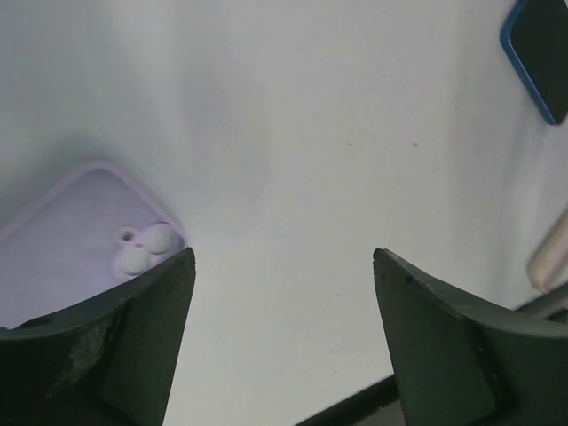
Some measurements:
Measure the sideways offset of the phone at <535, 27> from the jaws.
21.8 cm right
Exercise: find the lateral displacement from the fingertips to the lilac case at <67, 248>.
11.2 cm left
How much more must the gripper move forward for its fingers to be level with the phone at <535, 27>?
~22.9 cm
